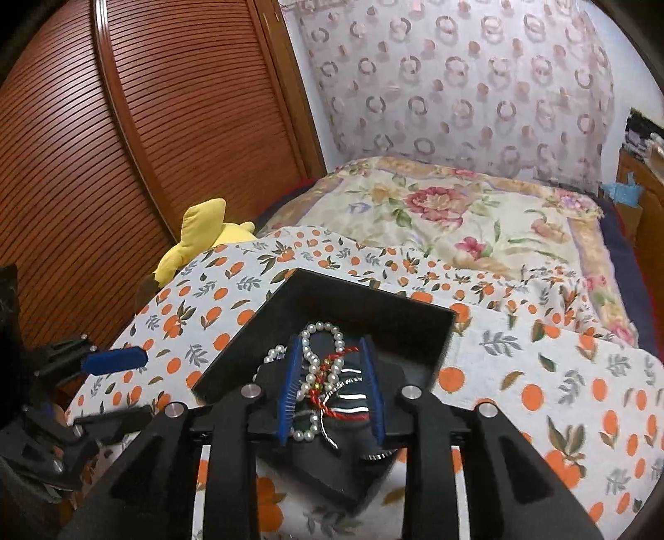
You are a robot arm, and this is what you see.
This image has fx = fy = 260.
In this photo, of the surface at column 484, row 276 and the surface at column 392, row 162, the more distant one is the surface at column 392, row 162.
In this photo, of the surface at column 414, row 106 and the surface at column 289, row 209, the more distant one is the surface at column 414, row 106.
In this photo, of the surface at column 149, row 197 and the surface at column 312, row 207, the more distant one is the surface at column 312, row 207.
The distance separating the surface at column 312, row 207 and the surface at column 267, row 230 is roughly 0.19 meters.
